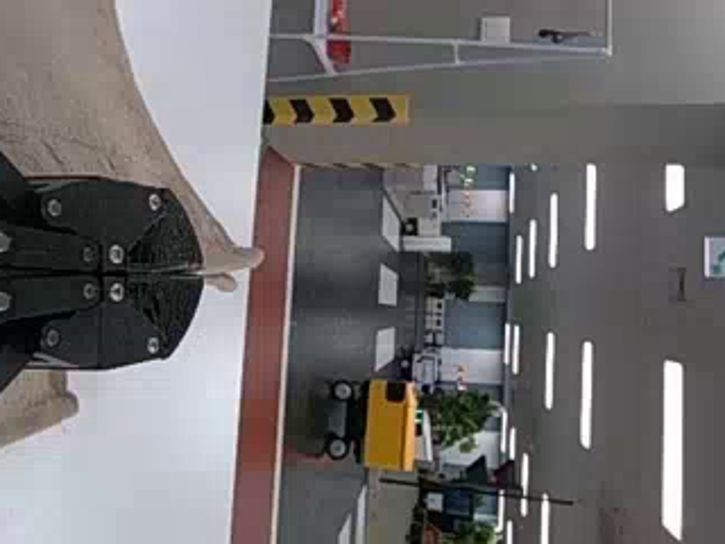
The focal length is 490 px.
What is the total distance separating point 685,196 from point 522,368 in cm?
812.1

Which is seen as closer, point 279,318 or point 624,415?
point 279,318

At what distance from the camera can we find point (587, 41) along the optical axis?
2.015m

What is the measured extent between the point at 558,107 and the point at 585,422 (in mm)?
5009

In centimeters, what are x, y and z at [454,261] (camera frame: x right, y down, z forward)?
(274.0, -30.6, 1471.1)

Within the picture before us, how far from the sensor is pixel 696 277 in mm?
3411

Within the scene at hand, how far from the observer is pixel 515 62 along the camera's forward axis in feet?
6.498

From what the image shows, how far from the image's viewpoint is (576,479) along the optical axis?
641.8cm

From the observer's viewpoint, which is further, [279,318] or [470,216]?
[470,216]

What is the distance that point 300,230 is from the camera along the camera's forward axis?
3571 mm

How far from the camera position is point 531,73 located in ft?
6.740

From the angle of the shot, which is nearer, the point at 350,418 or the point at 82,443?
the point at 82,443

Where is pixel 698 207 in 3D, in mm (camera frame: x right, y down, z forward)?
(2356, -453, 3391)

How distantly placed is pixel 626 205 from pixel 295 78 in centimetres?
405.0

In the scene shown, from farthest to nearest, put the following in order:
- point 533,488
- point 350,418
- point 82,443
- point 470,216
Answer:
point 470,216 → point 533,488 → point 350,418 → point 82,443

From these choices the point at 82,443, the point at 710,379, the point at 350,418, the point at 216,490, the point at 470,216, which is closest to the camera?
the point at 82,443

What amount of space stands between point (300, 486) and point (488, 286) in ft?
38.451

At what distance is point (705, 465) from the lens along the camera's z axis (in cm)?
317.8

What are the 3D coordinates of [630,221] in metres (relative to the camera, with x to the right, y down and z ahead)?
(2.633, -0.501, 4.773)

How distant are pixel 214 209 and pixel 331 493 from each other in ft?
15.349

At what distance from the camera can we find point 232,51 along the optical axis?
1.676ft

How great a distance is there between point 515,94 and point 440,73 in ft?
1.086

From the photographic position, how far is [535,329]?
9709mm
